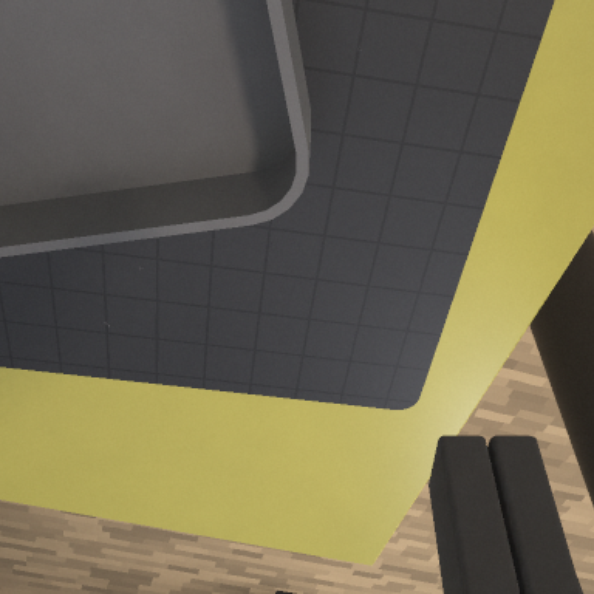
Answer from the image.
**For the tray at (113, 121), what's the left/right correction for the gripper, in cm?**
12.1 cm to the left.

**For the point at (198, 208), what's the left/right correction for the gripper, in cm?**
8.2 cm to the left.

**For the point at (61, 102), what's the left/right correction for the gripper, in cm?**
14.2 cm to the left.

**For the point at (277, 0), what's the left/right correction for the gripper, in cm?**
4.1 cm to the left.

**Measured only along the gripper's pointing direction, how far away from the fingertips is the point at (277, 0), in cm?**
18.4 cm.

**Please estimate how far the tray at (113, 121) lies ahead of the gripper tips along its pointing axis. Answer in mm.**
222 mm.

